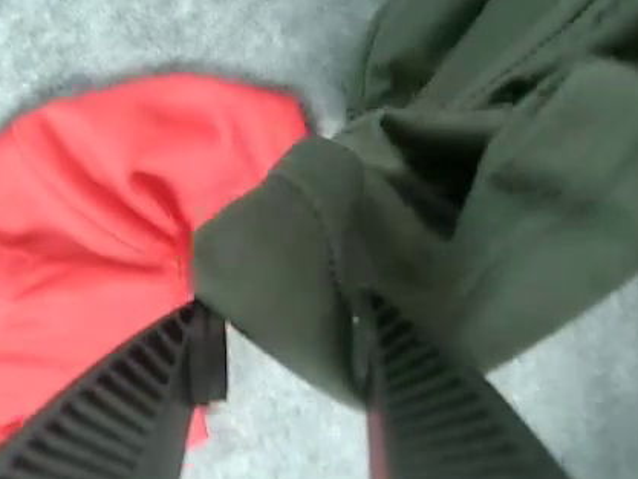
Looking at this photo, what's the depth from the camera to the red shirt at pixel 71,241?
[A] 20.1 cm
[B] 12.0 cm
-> [A]
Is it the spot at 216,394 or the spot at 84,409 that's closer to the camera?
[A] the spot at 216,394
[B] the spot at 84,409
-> [B]
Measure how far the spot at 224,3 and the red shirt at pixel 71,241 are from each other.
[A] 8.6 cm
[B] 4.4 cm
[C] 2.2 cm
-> [A]
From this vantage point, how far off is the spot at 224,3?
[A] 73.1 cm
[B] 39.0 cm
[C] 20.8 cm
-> [C]
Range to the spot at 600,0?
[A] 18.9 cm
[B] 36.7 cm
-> [A]
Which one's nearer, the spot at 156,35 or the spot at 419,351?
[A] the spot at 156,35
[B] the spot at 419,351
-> [B]
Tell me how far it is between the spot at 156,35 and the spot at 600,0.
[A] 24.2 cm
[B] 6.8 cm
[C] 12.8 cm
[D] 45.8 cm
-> [C]
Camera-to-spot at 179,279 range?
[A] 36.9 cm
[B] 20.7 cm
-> [B]
